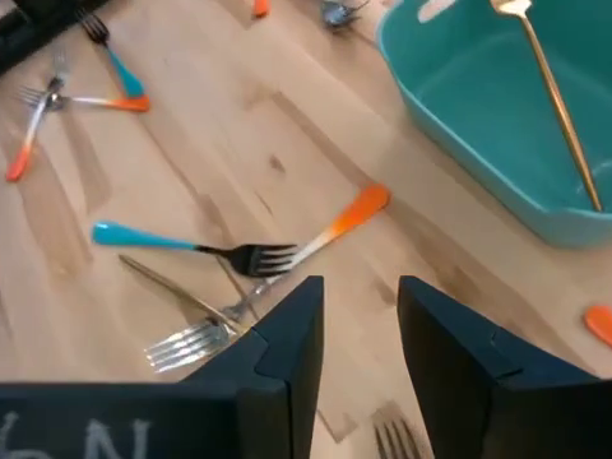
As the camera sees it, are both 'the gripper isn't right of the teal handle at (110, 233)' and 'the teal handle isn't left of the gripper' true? no
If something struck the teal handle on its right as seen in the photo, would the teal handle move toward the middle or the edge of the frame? the edge
